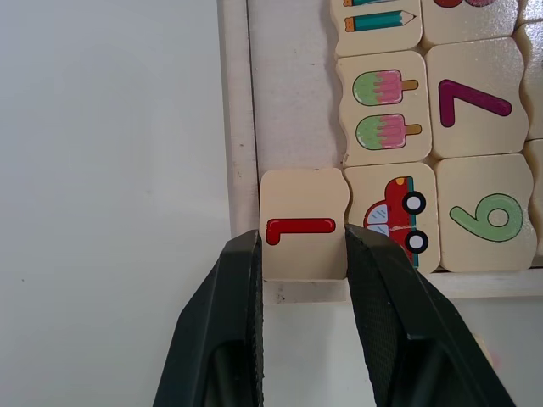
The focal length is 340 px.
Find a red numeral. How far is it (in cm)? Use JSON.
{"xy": [304, 224], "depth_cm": 10.0}
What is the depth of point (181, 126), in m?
0.116
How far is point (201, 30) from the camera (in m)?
0.115
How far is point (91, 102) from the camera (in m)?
0.119
